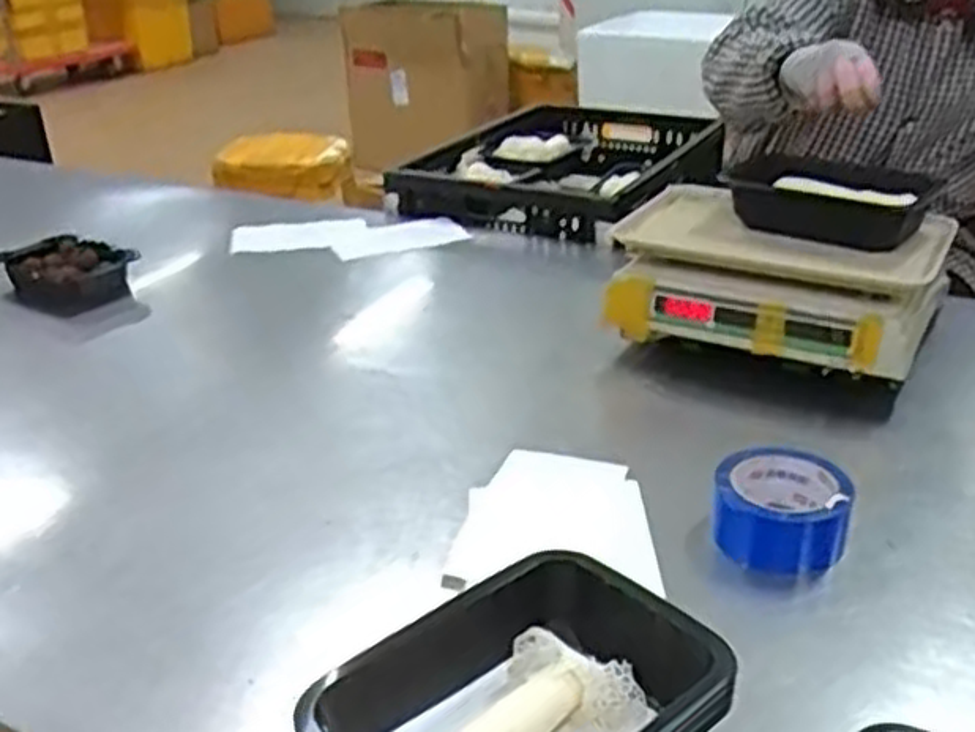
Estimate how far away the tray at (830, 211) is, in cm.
111.3
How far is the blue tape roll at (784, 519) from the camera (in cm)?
80.2
